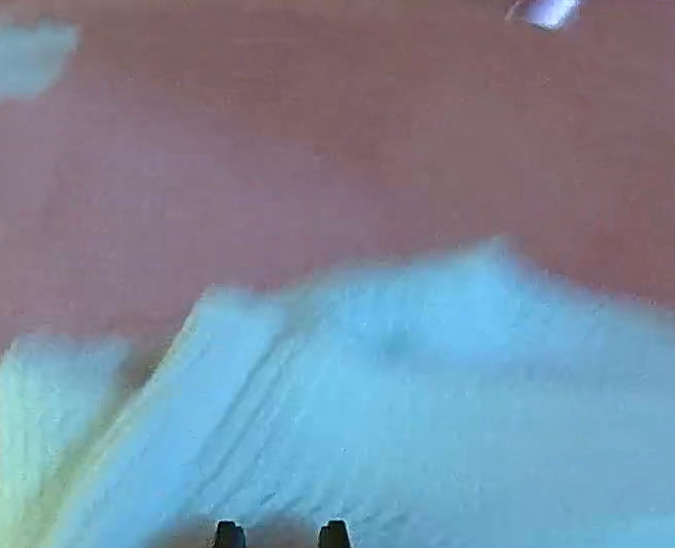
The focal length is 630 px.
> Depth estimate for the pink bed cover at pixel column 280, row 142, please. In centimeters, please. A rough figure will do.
Roughly 26 centimeters from the viewpoint.
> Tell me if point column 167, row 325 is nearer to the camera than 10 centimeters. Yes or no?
no
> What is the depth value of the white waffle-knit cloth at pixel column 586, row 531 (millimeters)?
Roughly 138 millimeters.
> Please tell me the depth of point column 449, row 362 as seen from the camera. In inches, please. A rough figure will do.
Looks like 7 inches.
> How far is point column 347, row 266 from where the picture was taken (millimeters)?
214 millimeters, roughly.
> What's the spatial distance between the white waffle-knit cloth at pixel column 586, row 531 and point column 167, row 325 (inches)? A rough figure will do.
Straight line: 5 inches.
